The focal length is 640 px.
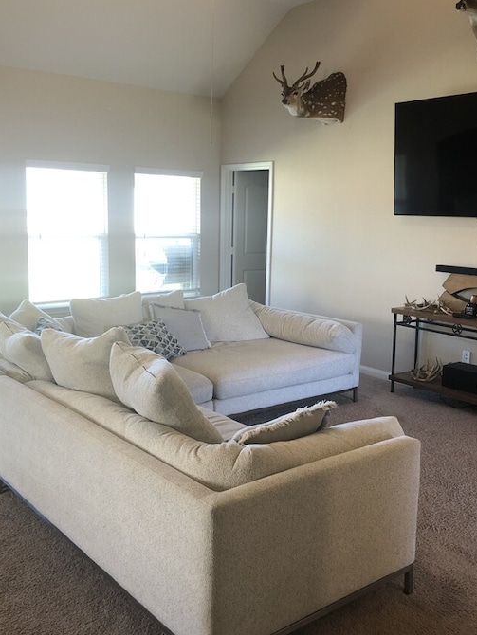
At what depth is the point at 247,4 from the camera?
242 inches

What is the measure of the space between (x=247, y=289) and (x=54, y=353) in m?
5.10

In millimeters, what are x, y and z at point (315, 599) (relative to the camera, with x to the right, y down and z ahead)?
(267, 979, 2245)

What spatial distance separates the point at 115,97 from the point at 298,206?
2.20 m

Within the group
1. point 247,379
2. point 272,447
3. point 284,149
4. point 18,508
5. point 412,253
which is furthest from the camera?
point 284,149

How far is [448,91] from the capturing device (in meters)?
5.14

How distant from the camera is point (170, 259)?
7.35 metres

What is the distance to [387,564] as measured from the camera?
2.47 metres

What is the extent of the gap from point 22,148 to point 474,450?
4692 mm

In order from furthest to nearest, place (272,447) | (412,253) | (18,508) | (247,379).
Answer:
(412,253), (247,379), (18,508), (272,447)

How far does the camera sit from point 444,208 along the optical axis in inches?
203

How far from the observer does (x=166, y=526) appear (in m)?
2.04

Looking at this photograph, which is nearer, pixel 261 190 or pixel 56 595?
pixel 56 595

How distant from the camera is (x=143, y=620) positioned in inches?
94.5

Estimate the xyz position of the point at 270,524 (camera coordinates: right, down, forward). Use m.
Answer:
(0.10, 0.65, 2.04)

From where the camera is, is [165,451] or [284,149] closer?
[165,451]

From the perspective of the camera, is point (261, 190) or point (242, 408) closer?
point (242, 408)

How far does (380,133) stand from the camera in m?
5.69

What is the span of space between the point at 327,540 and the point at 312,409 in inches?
18.0

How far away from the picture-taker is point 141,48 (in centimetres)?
627

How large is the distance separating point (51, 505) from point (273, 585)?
3.76 ft

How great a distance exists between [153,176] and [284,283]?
1.86 metres

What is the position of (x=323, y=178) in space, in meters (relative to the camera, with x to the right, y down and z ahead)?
(0.84, -1.36, 6.29)
